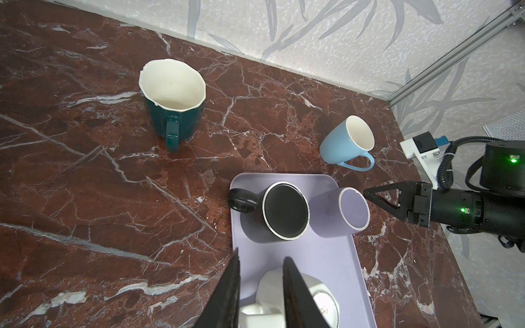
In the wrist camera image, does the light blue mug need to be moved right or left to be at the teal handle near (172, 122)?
Left
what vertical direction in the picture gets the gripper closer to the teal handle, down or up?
Up
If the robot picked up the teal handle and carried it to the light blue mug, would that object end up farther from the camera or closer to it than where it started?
Farther
